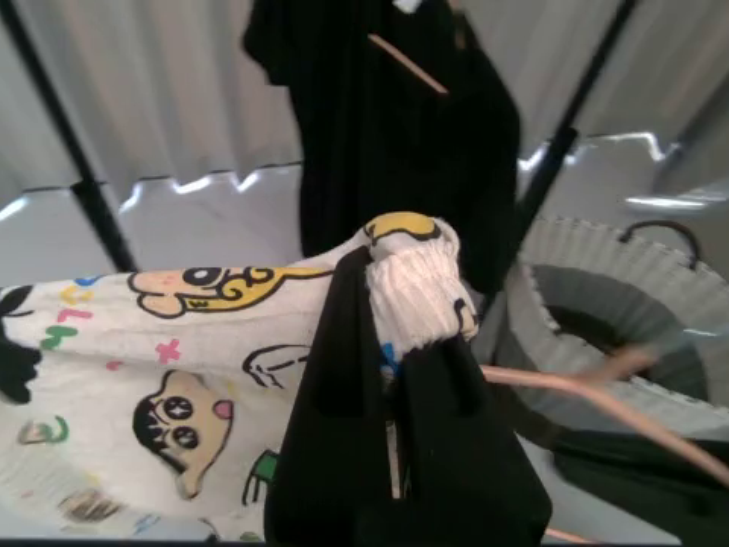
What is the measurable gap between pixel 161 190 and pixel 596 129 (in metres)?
1.536

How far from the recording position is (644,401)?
0.882 meters

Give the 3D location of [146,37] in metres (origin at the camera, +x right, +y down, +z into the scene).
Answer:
(-0.523, -0.566, 1.145)

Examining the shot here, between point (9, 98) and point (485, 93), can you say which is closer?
point (485, 93)

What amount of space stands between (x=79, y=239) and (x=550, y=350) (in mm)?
1310

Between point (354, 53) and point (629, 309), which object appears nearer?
point (354, 53)

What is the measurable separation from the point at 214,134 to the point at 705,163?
60.07 inches

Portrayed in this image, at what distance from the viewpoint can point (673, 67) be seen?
1644mm

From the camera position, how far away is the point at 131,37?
44.68 inches

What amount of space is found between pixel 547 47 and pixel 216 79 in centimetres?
96.5

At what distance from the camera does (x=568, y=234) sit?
1085 mm

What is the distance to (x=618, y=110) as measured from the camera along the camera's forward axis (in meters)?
1.766

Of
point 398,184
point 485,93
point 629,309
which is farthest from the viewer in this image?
point 629,309

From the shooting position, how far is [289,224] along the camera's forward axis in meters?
1.540

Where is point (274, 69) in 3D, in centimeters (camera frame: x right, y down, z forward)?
(-12.9, -28.8, 68.8)

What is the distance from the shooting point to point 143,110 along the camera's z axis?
132.9cm

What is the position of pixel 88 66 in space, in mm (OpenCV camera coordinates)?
(-681, -512, 1168)

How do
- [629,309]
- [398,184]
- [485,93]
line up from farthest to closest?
[629,309]
[398,184]
[485,93]

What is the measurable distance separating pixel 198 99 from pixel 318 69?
2.779ft

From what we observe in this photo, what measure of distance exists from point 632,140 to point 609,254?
3.417 feet

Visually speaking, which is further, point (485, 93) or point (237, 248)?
point (237, 248)

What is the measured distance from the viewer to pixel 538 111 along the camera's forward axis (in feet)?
5.480

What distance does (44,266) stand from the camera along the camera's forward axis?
4.452 feet
